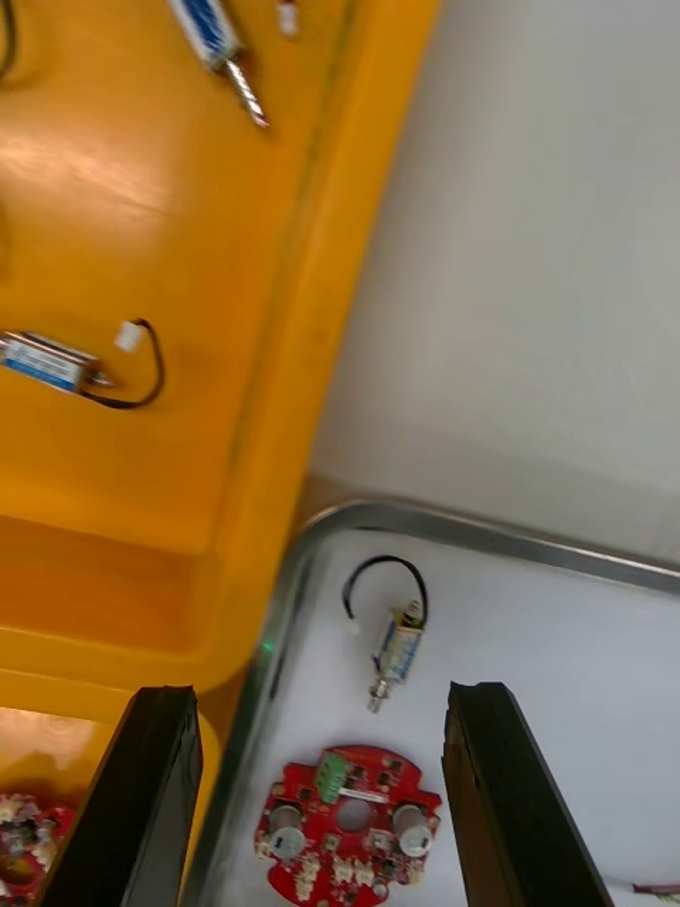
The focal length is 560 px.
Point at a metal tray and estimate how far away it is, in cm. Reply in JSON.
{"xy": [284, 641], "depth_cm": 25.6}
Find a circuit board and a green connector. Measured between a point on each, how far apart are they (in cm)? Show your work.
Circuit board: at (350, 826), depth ≈ 28.0 cm
Green connector: at (332, 773), depth ≈ 27.0 cm
Difference in the image plane ≈ 3.5 cm
Depth difference = 28.0 - 27.0 = 1.0 cm
Total distance = √(difference in the image plane² + depth difference²) = √(3.5² + 1.0²) = 3.6 cm
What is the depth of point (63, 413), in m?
0.226
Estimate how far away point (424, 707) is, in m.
0.276
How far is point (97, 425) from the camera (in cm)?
22.9
